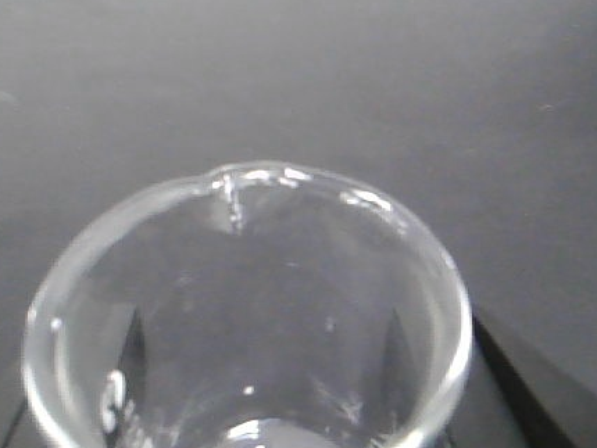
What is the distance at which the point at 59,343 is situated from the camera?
9.1cm

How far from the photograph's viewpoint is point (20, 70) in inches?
10.54

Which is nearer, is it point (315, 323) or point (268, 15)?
point (315, 323)

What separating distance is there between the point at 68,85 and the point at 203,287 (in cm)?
17.2

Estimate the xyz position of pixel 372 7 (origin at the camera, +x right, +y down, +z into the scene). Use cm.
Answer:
(3.2, -9.3, 29.0)

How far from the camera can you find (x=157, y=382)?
0.116 m

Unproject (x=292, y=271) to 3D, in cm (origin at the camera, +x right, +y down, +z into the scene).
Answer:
(-0.1, 0.8, 11.9)

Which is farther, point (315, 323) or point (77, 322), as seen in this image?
point (315, 323)

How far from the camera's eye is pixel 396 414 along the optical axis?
0.106 meters

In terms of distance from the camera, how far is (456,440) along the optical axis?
8.6 centimetres

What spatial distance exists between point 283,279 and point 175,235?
0.021 m

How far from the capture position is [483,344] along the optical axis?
10.1 centimetres

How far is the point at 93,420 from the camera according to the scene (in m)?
0.090

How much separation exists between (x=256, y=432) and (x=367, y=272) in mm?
36

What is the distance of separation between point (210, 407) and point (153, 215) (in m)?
0.037

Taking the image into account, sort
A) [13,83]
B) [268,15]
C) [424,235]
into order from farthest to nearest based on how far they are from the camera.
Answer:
[268,15] > [13,83] > [424,235]

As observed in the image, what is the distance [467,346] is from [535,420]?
1.1 cm

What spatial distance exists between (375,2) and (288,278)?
8.17 inches

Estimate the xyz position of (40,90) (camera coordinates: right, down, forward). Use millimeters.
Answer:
(-99, -51, 258)

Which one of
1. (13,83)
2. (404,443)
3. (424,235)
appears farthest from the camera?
(13,83)

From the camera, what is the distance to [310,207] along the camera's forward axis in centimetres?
11.4

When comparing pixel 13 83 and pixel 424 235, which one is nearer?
pixel 424 235

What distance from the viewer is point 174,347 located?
11.8 centimetres
